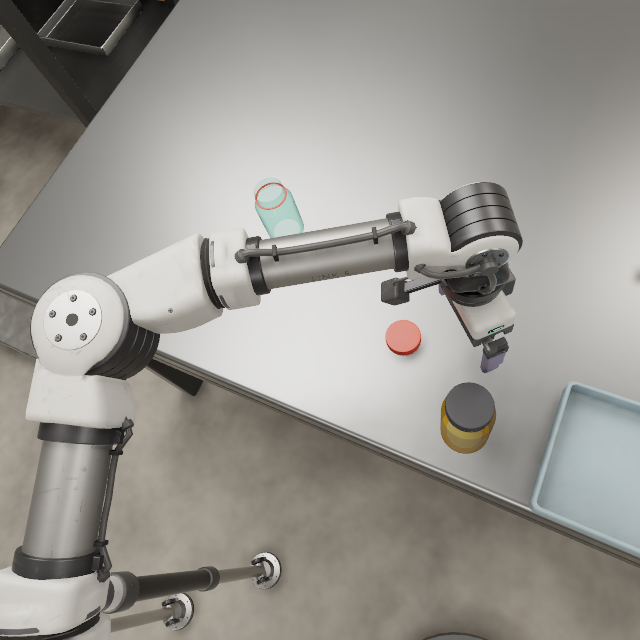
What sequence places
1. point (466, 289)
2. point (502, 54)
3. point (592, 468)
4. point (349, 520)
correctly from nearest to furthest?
point (466, 289), point (592, 468), point (502, 54), point (349, 520)

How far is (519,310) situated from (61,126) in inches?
98.56

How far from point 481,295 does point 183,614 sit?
1.412 meters

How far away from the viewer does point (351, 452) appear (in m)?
1.610

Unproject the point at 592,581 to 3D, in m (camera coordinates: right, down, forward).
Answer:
(0.707, 0.679, 1.351)

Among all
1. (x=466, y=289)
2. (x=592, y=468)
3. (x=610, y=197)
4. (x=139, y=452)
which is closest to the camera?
(x=466, y=289)

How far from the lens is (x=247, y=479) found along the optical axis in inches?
64.60

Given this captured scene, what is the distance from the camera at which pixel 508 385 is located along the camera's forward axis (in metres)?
0.750

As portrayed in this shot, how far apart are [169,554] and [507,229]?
1537mm

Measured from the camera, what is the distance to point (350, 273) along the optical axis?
1.547 ft

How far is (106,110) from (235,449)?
105.1cm

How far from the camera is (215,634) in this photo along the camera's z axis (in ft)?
4.854

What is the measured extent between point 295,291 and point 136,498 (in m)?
1.161

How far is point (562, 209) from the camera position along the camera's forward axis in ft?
2.775

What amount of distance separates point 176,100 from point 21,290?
0.517 m

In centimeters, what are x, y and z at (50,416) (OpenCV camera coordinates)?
(-22.6, 8.1, 43.7)

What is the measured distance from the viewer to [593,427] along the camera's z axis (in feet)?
2.293

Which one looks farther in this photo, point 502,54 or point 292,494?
point 292,494

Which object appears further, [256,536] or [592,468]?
[256,536]

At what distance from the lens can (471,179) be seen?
90.4cm

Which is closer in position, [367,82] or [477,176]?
[477,176]

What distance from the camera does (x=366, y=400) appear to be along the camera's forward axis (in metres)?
0.783

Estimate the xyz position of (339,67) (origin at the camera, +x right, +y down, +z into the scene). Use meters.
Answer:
(0.041, -0.524, 1.081)
